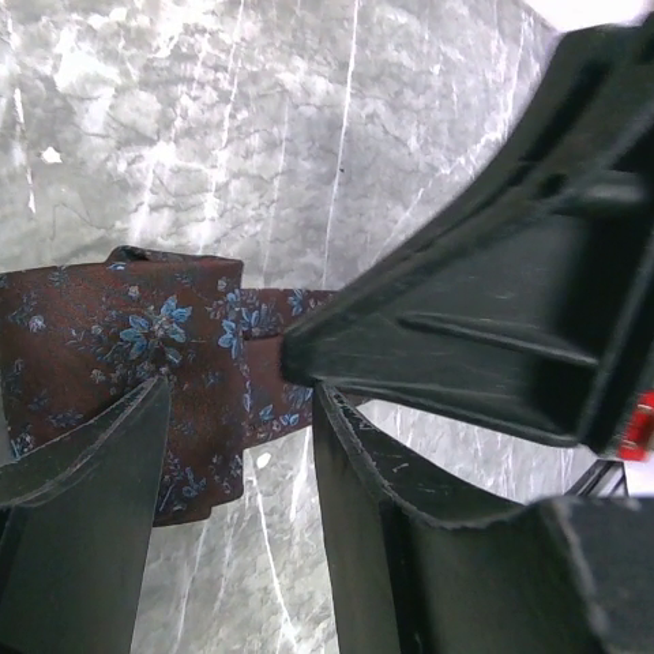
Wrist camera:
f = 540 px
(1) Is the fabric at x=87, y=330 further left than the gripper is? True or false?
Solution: true
